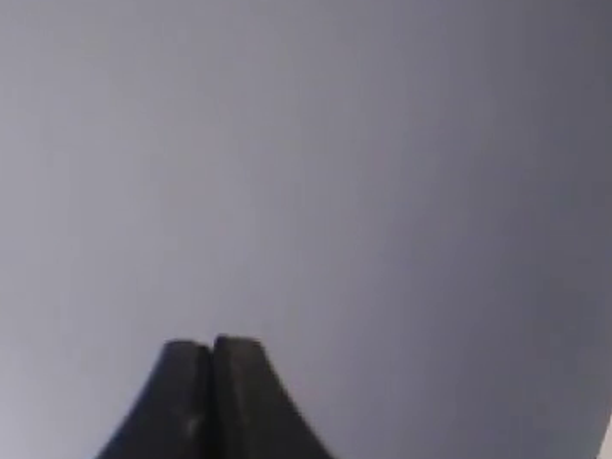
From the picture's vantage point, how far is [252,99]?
711 millimetres

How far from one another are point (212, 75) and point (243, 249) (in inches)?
5.88

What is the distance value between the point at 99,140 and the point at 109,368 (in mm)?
188

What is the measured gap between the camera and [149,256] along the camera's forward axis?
2.297 ft

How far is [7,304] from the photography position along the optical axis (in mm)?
677

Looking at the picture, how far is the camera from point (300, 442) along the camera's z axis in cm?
9.0

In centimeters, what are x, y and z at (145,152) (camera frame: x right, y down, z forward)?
(-13.3, -6.3, 69.3)

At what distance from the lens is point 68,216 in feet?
2.240

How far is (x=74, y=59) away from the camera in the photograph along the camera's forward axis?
67.6cm

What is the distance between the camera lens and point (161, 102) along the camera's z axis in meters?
0.693

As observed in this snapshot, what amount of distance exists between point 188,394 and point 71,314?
0.618 meters

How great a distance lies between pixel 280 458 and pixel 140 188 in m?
0.625

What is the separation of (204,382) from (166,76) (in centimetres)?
61.6

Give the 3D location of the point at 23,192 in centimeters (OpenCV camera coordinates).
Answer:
(-23.0, -3.0, 67.4)

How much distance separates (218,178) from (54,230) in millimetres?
142

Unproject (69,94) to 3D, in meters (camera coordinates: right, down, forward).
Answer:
(-0.193, -0.111, 0.676)

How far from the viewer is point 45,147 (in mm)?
675

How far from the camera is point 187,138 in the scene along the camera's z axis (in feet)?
2.298
